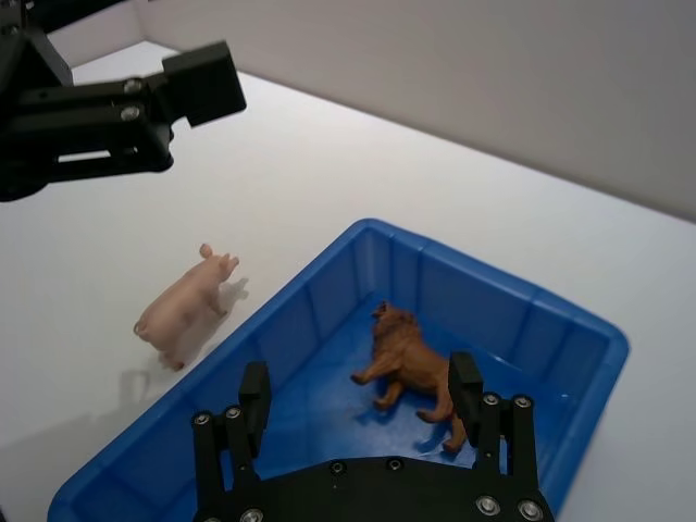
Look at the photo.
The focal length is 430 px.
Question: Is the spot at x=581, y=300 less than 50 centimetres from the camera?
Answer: yep

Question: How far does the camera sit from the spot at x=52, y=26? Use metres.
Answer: approximately 0.154 metres

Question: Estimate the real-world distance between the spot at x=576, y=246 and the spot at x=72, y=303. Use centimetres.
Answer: approximately 44.2 centimetres

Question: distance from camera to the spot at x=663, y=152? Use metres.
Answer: approximately 0.364 metres

